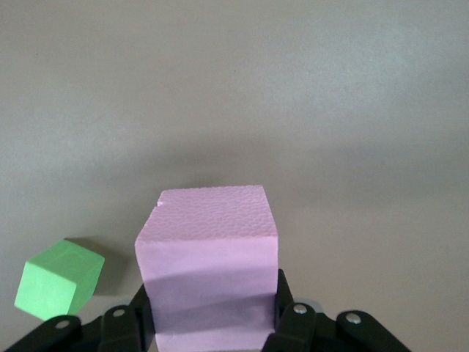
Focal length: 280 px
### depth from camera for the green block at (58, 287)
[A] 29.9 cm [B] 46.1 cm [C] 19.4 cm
A

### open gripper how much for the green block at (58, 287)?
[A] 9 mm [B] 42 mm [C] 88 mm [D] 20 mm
C

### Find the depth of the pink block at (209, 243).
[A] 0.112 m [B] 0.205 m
A

